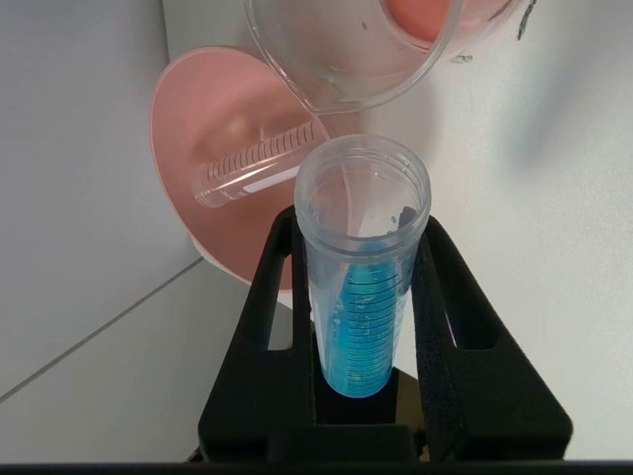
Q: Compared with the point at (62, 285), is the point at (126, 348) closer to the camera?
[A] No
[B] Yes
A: [A] No
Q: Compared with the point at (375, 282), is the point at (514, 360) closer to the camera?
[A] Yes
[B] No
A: [A] Yes
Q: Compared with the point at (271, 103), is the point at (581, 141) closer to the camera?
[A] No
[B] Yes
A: [B] Yes
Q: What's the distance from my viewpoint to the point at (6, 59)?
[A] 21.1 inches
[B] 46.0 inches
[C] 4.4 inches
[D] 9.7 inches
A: [D] 9.7 inches
